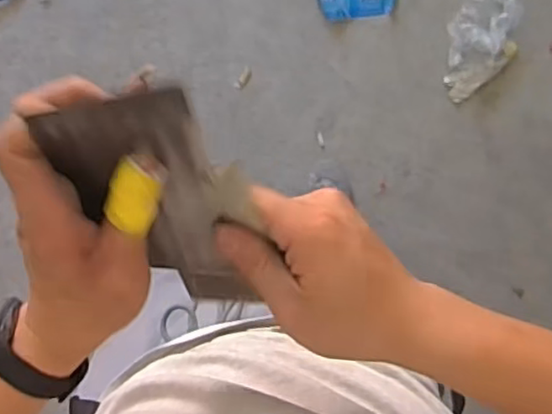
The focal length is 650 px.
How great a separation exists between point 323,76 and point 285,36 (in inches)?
4.65

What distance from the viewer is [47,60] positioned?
4.604 ft

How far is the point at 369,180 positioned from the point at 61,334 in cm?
108.6

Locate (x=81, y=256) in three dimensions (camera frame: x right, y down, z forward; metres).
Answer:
(-0.095, 0.024, 0.314)

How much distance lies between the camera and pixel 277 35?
1.370 meters

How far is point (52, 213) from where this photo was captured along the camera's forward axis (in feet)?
0.998

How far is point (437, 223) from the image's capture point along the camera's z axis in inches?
54.96

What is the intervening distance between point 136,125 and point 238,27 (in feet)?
3.709

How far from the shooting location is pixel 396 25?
1330 mm

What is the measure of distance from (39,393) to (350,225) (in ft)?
0.634

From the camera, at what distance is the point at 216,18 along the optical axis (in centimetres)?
137.2

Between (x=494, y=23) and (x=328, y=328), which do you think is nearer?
(x=328, y=328)

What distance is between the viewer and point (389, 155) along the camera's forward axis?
136.8 centimetres

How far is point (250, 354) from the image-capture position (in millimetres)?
466

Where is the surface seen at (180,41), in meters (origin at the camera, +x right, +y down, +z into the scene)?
(-0.207, -0.357, 1.379)

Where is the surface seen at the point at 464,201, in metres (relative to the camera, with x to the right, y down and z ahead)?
(0.398, -0.011, 1.376)

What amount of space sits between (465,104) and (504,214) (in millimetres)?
245

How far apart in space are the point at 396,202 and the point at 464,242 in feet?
0.559

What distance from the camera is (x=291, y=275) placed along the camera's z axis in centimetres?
34.0
